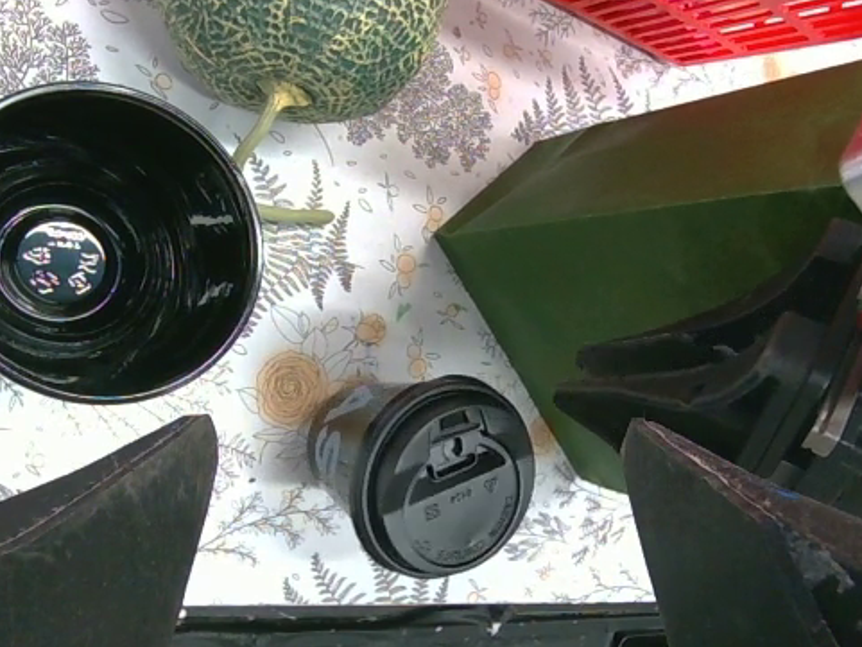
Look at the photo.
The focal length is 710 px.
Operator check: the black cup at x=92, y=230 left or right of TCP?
left
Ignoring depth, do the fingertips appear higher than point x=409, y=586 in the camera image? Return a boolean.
true
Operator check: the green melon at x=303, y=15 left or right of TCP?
left
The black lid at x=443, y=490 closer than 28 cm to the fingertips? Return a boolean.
true
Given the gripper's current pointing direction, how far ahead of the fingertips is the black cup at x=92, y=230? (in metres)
0.128
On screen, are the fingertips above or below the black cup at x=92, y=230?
below
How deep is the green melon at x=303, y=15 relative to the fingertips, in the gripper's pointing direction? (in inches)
6.6
